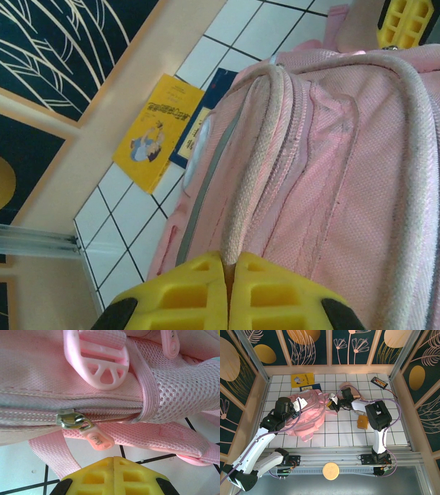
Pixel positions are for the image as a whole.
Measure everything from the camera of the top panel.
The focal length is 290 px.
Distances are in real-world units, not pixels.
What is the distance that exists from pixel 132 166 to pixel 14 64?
0.246m

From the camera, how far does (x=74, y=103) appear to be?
1.698 ft

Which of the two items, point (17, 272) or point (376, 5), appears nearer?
point (376, 5)

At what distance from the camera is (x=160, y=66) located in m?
0.569

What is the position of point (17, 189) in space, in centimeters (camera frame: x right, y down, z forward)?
(-39.1, 4.8, 54.4)

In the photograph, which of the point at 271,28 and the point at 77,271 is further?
the point at 77,271

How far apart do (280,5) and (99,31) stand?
31.0 cm

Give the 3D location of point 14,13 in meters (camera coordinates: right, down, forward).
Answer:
(-0.298, -0.219, 0.408)

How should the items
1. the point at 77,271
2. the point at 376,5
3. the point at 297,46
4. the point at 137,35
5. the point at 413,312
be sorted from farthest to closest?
1. the point at 77,271
2. the point at 137,35
3. the point at 297,46
4. the point at 376,5
5. the point at 413,312

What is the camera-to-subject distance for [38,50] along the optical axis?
0.446 m

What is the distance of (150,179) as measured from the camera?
1.685 ft

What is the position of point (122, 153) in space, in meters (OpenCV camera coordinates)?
(-0.199, -0.023, 0.579)

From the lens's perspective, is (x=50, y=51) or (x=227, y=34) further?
(x=227, y=34)

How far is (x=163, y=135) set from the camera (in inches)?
20.94

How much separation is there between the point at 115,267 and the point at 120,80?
34.8cm

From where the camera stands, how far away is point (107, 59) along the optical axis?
0.509m

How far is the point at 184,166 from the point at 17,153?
0.311 m

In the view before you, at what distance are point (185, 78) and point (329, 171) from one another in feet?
1.627

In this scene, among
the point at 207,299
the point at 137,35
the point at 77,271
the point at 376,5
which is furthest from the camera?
the point at 77,271

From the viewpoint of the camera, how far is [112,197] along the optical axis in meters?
0.587

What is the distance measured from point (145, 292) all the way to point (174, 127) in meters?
0.468

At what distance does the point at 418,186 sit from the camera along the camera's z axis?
10.3 centimetres

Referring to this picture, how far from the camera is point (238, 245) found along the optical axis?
86 millimetres
